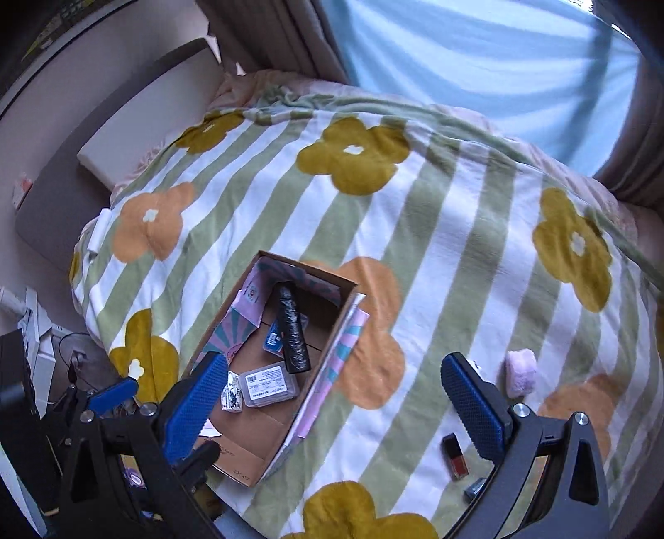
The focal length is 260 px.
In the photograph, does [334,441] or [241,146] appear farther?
[241,146]

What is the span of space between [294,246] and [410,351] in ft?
0.917

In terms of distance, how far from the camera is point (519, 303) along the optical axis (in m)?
0.369

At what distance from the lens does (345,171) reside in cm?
50.9

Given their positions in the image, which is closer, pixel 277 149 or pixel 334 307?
pixel 334 307

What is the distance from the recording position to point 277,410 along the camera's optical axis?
352mm

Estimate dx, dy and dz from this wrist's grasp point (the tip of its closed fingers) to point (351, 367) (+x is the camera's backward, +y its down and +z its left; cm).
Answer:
(-24.6, 10.2, -3.4)

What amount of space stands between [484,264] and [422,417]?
11.35 inches

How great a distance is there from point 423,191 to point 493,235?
0.166m

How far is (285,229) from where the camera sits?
1.596 feet

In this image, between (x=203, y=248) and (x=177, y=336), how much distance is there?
19.5 centimetres

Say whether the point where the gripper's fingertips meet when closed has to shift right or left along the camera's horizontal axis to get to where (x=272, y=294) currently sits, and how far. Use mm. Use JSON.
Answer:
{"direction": "left", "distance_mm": 100}

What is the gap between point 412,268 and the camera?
42.4cm

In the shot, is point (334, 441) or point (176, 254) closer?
point (334, 441)

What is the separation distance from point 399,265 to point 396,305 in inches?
2.75

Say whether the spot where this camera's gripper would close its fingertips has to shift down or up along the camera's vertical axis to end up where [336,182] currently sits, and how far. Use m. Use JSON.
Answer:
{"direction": "up", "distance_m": 0.235}

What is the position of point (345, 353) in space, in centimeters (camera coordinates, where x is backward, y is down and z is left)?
(-37.4, 11.4, -2.5)

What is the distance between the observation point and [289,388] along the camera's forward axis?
0.348m

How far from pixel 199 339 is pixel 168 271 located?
0.184 metres

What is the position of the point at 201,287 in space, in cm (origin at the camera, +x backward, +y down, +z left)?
(-47.2, 1.9, 25.9)

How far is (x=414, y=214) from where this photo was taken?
0.453 m

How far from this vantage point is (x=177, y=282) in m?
0.477

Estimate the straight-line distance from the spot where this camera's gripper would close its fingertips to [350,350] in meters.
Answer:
0.263

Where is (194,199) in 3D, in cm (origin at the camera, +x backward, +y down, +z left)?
(-56.1, -20.0, 34.0)

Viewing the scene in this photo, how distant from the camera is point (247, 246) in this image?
1.607 ft
